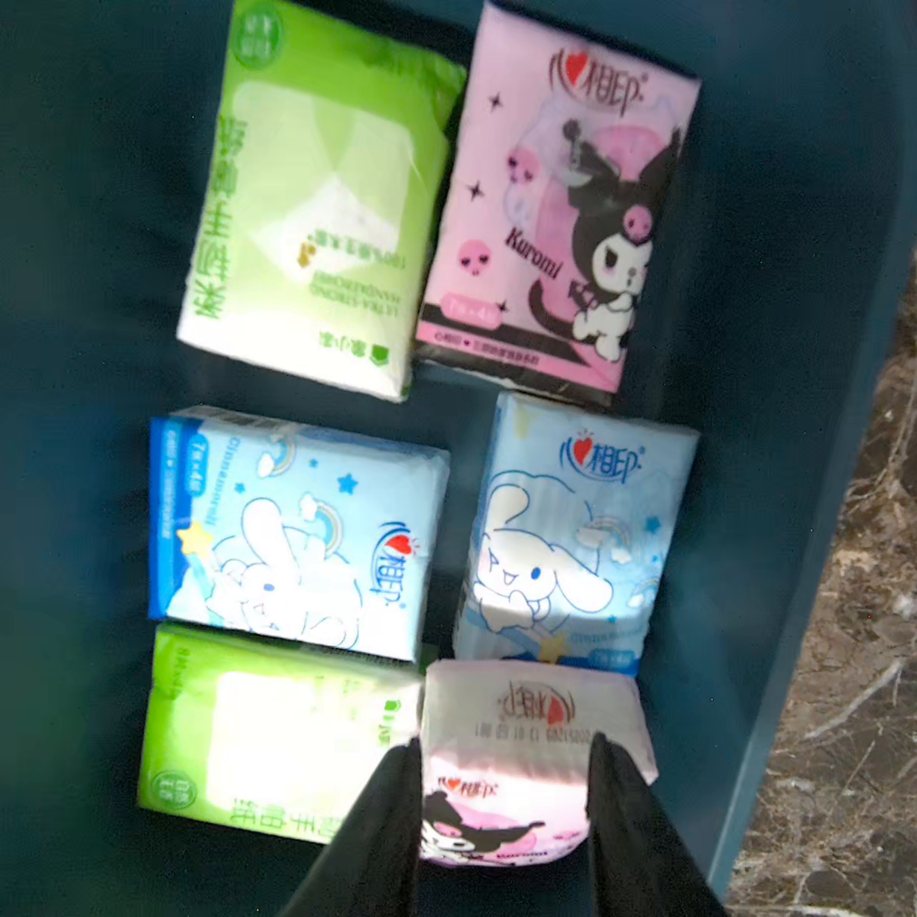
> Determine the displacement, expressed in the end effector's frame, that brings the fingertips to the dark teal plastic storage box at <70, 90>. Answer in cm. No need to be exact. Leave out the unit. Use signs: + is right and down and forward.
(-8, -10, 5)
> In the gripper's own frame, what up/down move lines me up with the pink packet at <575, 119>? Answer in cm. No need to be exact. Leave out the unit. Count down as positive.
-10
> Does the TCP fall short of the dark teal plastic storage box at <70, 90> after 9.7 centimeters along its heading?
nope
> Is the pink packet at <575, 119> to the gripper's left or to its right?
right
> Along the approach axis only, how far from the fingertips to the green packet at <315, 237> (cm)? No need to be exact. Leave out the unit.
6
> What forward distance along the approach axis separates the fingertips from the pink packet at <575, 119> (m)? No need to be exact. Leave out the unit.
0.07
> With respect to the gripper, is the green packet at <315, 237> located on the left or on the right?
left
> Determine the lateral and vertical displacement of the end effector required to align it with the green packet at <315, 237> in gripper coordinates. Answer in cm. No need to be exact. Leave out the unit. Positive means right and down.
(-4, -8)
